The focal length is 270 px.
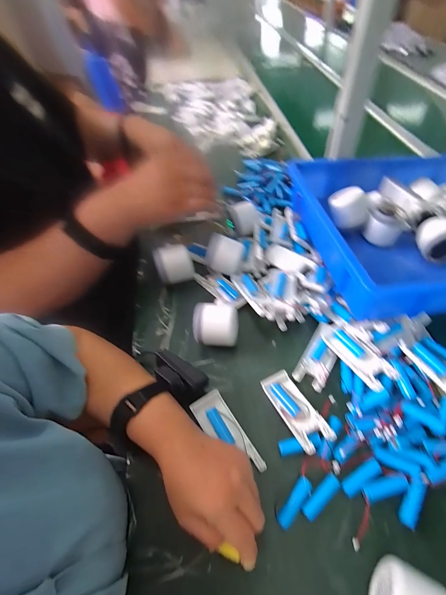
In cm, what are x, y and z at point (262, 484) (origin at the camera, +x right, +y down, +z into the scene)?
(4.8, 21.5, 26.7)

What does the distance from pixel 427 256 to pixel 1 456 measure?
592mm

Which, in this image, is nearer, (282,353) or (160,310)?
(282,353)

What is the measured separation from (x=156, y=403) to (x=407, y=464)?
0.957 ft

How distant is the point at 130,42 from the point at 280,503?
2074mm

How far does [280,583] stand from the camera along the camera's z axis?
20.8 cm

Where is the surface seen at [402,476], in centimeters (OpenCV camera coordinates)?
(20.2, 20.2, 24.2)

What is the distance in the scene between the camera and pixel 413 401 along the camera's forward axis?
0.900 feet

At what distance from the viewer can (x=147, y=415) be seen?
0.28 metres

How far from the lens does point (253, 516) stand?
218 mm

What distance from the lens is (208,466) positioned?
23.5 cm

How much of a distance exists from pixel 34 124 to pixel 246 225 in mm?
441

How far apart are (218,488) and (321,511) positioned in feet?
0.40

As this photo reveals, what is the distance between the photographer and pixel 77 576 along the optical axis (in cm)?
19.1

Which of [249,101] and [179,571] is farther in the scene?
[249,101]

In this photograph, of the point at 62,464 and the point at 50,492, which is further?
the point at 62,464

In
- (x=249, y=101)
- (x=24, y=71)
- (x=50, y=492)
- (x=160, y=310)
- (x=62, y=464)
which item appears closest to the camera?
(x=50, y=492)

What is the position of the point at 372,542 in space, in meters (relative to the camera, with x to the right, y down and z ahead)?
(0.152, 0.249, 0.212)

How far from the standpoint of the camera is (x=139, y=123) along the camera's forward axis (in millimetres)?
721

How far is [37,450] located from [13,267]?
1.001 ft

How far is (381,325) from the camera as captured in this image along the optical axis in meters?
0.34

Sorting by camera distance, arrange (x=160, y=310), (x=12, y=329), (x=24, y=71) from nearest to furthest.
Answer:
1. (x=12, y=329)
2. (x=160, y=310)
3. (x=24, y=71)

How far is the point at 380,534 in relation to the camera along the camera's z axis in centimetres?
21.7
